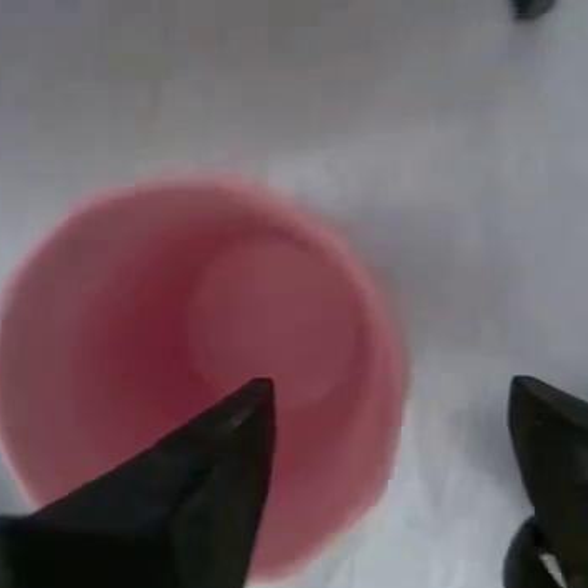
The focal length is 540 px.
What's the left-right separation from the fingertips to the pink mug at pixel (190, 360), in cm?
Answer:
left: 7.0 cm
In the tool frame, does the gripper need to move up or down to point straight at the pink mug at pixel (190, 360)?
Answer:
down
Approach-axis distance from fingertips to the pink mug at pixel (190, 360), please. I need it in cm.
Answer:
about 8.4 cm
